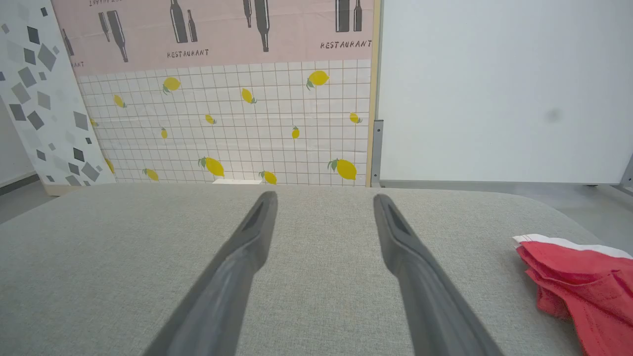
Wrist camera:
**Question:** How much distance separates the camera from the surface at (77, 76), in centimetres? Reply in plain English.
**Answer:** Depth: 102.4 cm.

**Question:** Now determine: the white wall panel at (499, 89) or the garment at (579, 277), which is farther from the camera? Reply in plain English.
**Answer:** The white wall panel is further.

**Question:** Give me the depth of the surface at (532, 103). [centimetres] Reply in plain English.
**Answer:** That's 94.0 cm.

**Question:** hey which is further back, the surface at (568, 123) or the surface at (108, 124)
Reply in plain English.
**Answer:** The surface at (108, 124) lies farther out.

**Question:** Estimate the distance from the camera to the surface at (121, 191). [centimetres] Reply in plain English.
**Answer:** 54.1 cm or so.

**Question:** how far away is the surface at (413, 120) from the camera in this shot
[centimetres] Reply in plain English.
**Answer:** Looks like 103.6 cm.

**Question:** What's the distance to the surface at (154, 30) from the camera position, in centimetres? Reply in plain English.
**Answer:** Its depth is about 90.3 cm.

